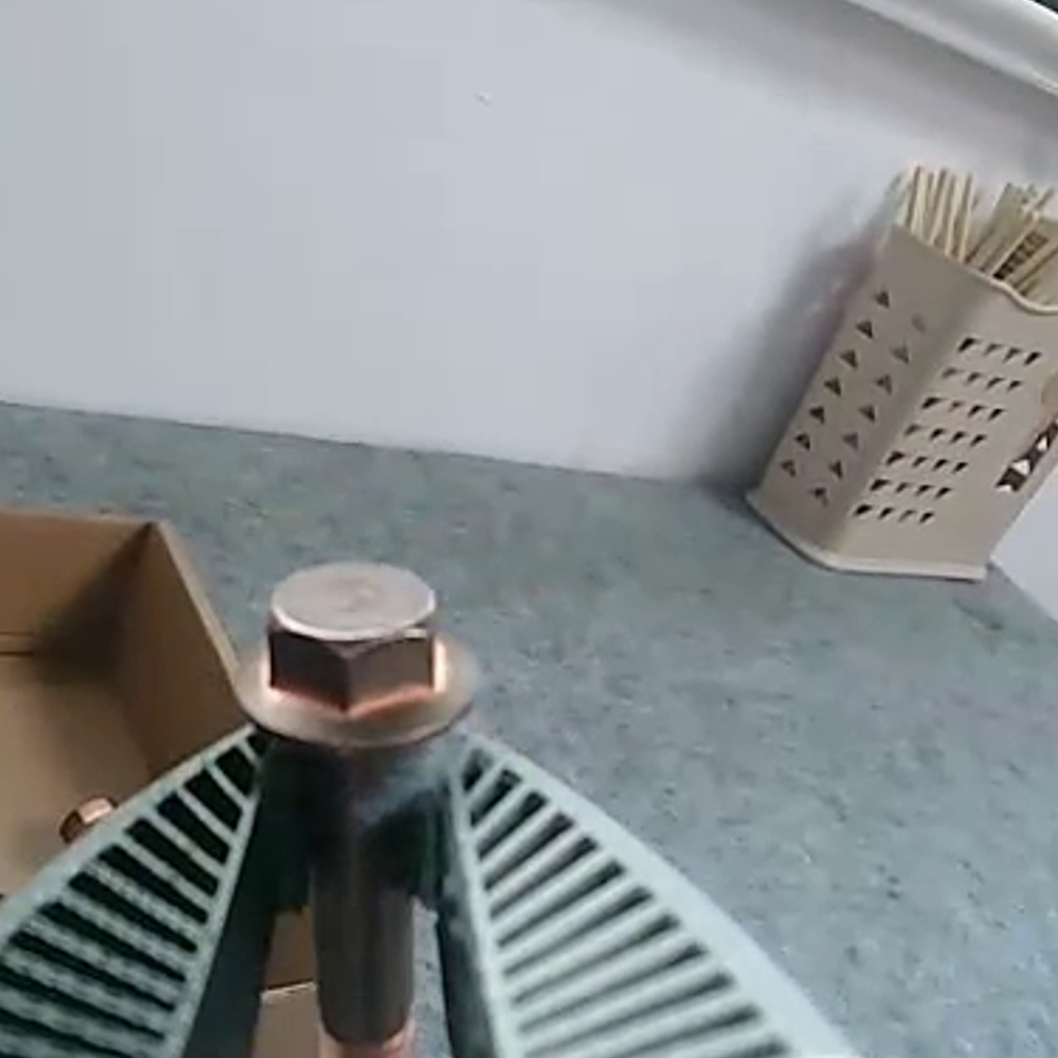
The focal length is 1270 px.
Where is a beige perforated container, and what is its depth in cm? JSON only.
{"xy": [952, 390], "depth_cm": 59.9}
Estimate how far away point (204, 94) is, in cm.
45.3
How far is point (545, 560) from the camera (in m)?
0.550
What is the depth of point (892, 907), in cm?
42.6
